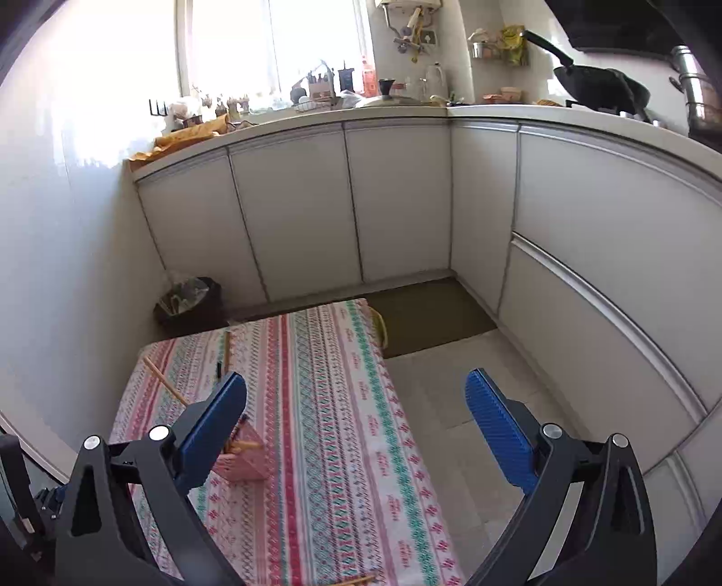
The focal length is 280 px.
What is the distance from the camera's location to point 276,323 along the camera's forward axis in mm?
622

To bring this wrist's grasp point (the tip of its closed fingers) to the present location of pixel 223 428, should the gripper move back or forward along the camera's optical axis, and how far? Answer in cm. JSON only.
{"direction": "back", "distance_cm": 4.6}

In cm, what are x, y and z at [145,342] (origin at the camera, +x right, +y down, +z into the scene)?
(-71.3, 14.8, 73.5)

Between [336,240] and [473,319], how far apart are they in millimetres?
611

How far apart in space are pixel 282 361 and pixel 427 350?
55.7 cm

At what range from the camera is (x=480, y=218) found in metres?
0.862

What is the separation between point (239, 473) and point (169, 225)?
928 mm

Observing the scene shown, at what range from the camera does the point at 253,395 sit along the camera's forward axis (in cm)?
46.5

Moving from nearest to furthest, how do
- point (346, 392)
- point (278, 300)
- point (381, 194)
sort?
1. point (346, 392)
2. point (381, 194)
3. point (278, 300)

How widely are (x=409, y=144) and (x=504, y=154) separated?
36.4 cm

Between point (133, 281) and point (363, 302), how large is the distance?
0.773 metres

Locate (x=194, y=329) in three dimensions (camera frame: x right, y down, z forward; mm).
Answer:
(-541, 104, 815)

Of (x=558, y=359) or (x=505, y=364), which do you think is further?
(x=505, y=364)

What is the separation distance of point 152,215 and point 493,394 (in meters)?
1.151

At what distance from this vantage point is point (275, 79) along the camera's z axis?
1113mm

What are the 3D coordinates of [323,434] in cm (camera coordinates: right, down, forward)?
(-5.1, 21.2, 39.5)

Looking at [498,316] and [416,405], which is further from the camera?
[498,316]

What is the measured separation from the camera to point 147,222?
0.819m

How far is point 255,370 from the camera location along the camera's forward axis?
1.691 feet

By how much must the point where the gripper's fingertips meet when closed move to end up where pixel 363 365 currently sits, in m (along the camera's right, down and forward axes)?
(0.011, 0.086, 0.375)

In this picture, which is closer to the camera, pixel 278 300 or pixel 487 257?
pixel 487 257

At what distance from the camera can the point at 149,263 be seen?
83.0 cm

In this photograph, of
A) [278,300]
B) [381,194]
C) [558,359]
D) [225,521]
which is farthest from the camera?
[278,300]

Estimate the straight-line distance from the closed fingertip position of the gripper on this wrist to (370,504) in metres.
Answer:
0.284

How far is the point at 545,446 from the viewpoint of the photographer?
58 millimetres

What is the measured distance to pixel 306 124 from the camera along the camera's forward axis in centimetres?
77.2

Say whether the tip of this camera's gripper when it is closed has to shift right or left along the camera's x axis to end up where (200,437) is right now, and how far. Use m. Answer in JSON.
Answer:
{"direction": "left", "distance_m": 0.049}
